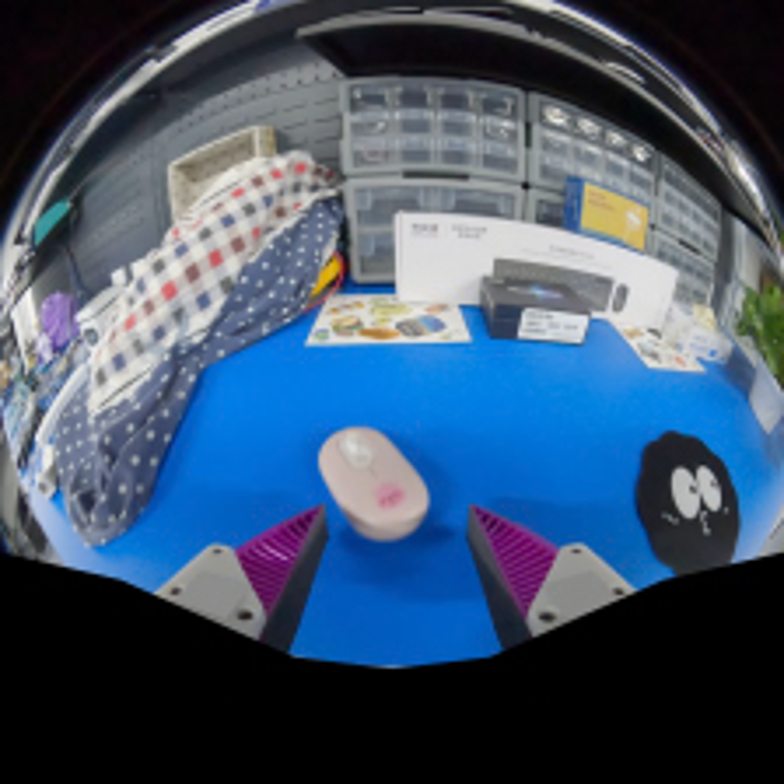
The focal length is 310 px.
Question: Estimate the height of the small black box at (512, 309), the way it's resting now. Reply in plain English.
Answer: In this pose, the height of the small black box at (512, 309) is 55 millimeters.

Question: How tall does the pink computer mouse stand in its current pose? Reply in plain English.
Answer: The pink computer mouse stands 33 millimeters high.

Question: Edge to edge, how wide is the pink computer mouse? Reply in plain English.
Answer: The pink computer mouse is approximately 56 millimeters in width.

